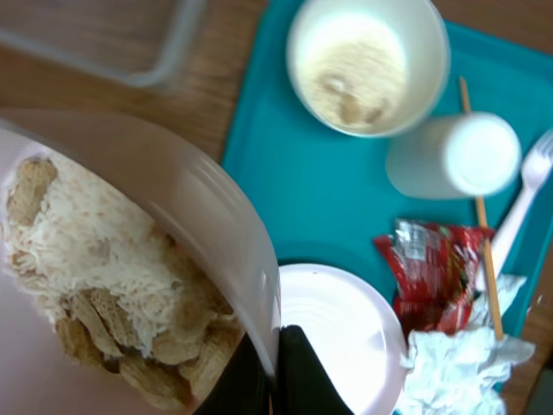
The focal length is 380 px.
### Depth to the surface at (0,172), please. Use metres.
0.108 m

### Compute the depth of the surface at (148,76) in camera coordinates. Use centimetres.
31.0 cm

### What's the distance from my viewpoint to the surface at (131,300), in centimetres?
11.7 cm

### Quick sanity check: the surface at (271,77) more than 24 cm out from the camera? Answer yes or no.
yes

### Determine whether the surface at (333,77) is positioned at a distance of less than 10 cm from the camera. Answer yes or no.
no

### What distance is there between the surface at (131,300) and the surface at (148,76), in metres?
0.245 m

